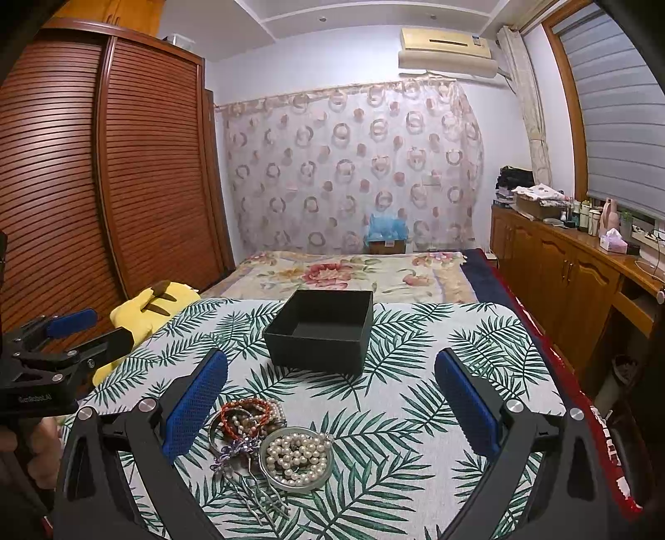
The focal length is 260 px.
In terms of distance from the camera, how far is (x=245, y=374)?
0.324 m

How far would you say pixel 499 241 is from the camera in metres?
1.802

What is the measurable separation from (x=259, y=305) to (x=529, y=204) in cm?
176.9

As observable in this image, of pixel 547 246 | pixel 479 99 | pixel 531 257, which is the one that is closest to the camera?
pixel 547 246

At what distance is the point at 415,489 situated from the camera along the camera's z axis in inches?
6.27

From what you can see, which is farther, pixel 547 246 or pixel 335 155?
pixel 335 155

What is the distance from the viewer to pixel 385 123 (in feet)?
5.947

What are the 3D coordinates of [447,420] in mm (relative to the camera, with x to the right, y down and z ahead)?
(124, 149, 223)

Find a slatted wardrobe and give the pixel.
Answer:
(104,166)

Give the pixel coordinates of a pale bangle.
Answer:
(297, 457)

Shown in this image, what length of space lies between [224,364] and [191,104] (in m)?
1.556

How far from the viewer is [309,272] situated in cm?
140.0

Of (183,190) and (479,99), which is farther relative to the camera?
(479,99)

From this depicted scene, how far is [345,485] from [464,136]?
2.336 meters

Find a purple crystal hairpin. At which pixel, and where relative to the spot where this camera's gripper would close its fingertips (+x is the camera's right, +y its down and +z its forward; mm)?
(237, 451), offset (-89, 124, 61)

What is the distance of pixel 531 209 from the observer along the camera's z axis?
1.286m

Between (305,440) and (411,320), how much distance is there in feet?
0.859

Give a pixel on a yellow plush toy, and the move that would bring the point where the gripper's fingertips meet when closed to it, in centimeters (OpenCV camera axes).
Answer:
(154, 312), offset (-56.0, 6.3, 53.7)

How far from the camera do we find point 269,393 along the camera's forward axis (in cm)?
29.2

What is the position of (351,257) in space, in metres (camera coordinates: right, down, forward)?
(0.122, -0.140, 1.541)

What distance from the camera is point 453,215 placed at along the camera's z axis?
1.971m

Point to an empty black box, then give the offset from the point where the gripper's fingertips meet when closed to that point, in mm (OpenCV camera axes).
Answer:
[322,326], offset (-15, 39, 287)
